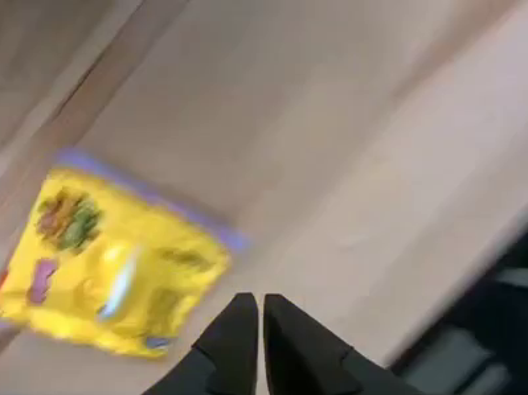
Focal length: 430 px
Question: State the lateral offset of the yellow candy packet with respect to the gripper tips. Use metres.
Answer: About 0.050 meters left.

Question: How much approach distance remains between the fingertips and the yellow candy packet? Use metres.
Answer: Approx. 0.056 meters.

